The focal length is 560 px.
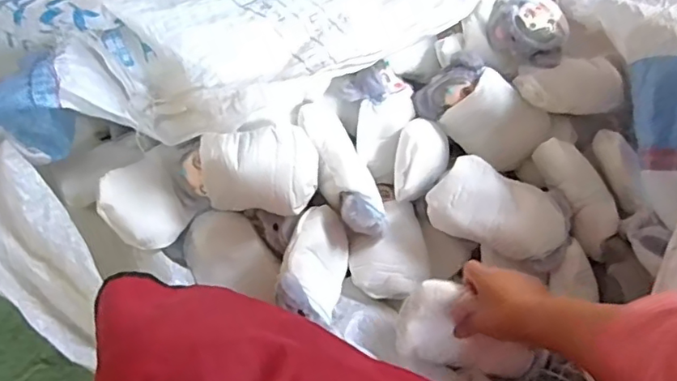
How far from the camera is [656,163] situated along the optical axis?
644mm

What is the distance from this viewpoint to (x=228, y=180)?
0.669 metres

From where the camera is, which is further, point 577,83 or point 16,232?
point 577,83

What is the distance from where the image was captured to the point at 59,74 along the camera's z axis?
0.605m

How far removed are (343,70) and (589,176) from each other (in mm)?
348

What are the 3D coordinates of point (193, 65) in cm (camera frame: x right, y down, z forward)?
(-16.2, -13.9, 62.0)

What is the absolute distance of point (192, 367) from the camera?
39.0 cm

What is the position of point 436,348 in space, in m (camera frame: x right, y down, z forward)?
(0.116, 0.187, 0.660)

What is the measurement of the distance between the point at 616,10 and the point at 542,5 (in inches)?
3.97

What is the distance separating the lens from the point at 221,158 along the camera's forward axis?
662 millimetres

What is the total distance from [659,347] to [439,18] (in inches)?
18.94

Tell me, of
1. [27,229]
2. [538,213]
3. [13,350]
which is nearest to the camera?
[27,229]

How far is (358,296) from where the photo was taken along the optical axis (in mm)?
735

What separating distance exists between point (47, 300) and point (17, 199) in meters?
0.123

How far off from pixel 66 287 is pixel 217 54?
12.78 inches

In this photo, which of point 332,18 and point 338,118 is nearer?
point 332,18

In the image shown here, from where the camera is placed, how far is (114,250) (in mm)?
699

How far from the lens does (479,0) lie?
2.615ft

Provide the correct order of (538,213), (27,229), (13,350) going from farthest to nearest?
(13,350) → (538,213) → (27,229)

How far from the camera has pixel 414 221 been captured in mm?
773

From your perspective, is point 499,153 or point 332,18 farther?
point 499,153

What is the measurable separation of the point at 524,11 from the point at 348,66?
0.889 feet

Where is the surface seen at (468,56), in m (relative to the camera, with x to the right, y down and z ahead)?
(0.177, -0.183, 0.760)
